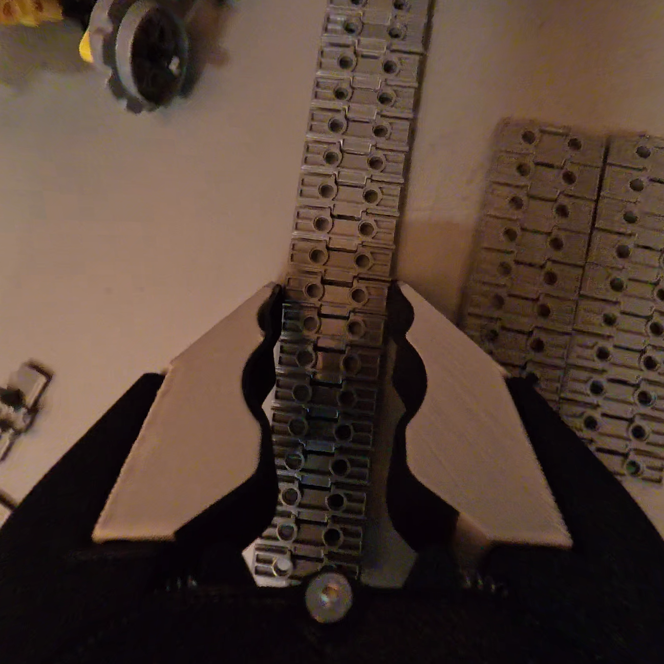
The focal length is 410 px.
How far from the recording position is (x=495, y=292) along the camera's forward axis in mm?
145

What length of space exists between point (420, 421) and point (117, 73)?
0.14m

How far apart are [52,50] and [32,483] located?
0.552ft

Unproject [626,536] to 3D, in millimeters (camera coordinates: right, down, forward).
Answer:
(45, 31, 62)

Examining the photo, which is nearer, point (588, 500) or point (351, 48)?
point (588, 500)

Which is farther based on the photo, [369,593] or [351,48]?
[351,48]

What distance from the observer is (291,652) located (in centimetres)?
4.7

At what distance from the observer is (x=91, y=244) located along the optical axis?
160mm

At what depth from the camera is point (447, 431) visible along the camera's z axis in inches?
3.16

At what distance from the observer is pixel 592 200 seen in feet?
0.48

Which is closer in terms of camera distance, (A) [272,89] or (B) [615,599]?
(B) [615,599]

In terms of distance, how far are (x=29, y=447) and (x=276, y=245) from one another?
12.0cm

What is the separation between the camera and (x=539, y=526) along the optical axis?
6.4cm

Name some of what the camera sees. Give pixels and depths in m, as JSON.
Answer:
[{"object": "long grey track strip", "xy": [356, 217], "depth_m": 0.152}, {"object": "counter", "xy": [111, 173], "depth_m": 0.161}]

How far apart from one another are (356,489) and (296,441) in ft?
0.09

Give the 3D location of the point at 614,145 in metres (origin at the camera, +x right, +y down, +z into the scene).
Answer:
(0.100, -0.066, 0.146)

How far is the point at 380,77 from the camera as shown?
0.514ft

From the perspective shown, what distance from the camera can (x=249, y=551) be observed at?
14.9 centimetres
